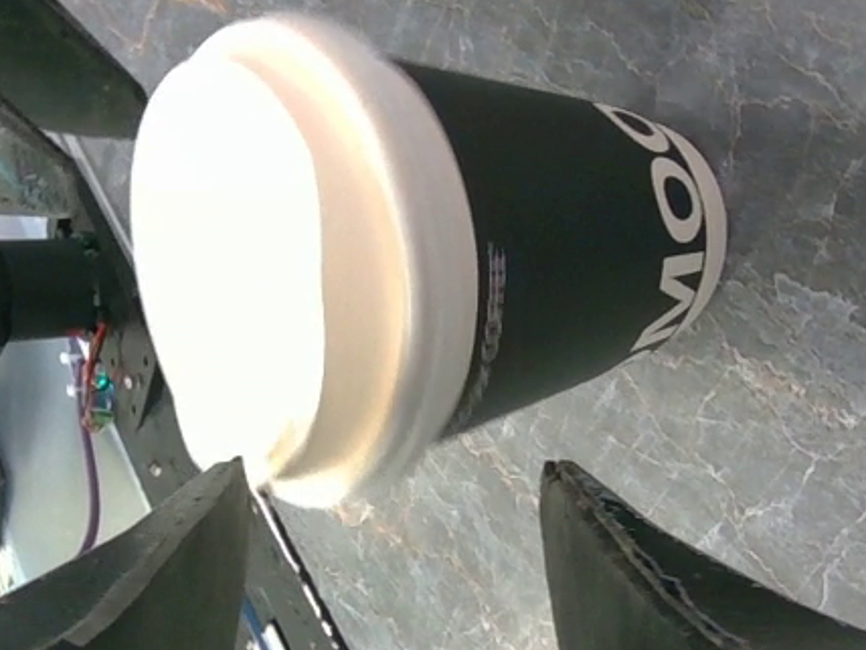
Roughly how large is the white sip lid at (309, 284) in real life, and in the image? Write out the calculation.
Actual size ≈ 8.1 cm
Edges: (263, 20), (347, 494)
Size in the image = √((347 - 263)² + (494 - 20)²) = 481 px
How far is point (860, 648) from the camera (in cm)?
7.1
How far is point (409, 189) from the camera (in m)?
0.136
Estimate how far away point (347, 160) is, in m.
0.134
